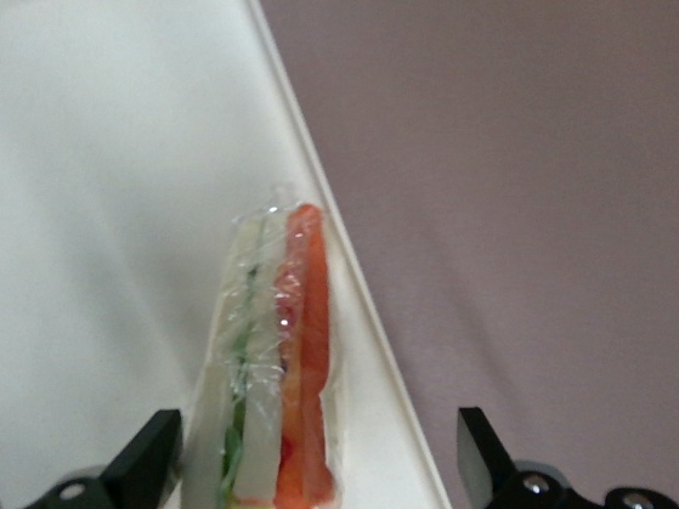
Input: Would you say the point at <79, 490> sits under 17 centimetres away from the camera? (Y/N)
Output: Y
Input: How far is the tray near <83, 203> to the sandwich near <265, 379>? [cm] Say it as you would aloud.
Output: fifteen centimetres
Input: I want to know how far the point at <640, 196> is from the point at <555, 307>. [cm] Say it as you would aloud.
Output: eight centimetres
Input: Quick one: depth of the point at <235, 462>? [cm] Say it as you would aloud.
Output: fifteen centimetres
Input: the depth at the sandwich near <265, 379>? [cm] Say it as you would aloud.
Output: seventeen centimetres
